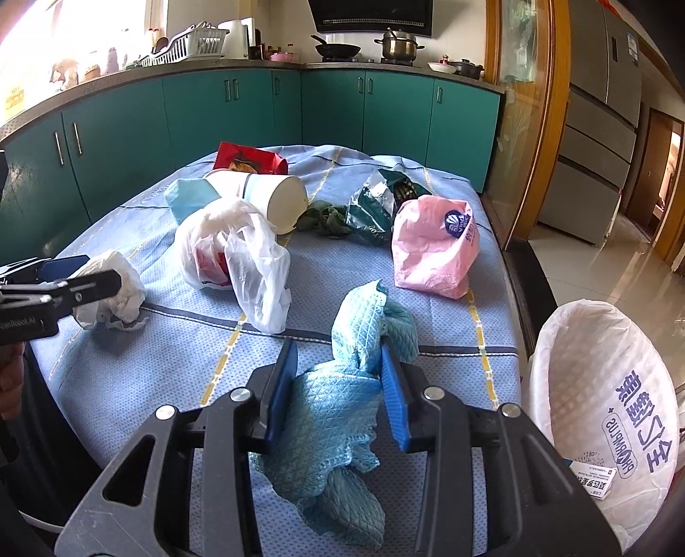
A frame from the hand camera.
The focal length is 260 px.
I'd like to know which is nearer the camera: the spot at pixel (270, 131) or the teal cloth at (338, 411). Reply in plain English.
Out of the spot at pixel (270, 131) and the teal cloth at (338, 411), closest to the camera is the teal cloth at (338, 411).
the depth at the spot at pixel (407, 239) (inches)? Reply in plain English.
Seen from the camera, the spot at pixel (407, 239) lies at a depth of 7.0 inches.
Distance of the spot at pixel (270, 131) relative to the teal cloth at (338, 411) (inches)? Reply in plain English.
A straight line from the teal cloth at (338, 411) to the spot at pixel (270, 131) would be 58.4 inches long.
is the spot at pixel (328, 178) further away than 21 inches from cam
no
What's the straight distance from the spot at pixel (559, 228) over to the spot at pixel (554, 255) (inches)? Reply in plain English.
The Euclidean distance from the spot at pixel (559, 228) to the spot at pixel (554, 255) measures 14.8 inches.
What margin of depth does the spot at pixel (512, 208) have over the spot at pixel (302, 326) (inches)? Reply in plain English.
Compared with the spot at pixel (302, 326), the spot at pixel (512, 208) is farther from the lens by 34.6 inches.
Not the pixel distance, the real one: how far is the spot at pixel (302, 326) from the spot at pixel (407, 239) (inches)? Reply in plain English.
The vector from the spot at pixel (302, 326) to the spot at pixel (407, 239) has a length of 3.6 inches.
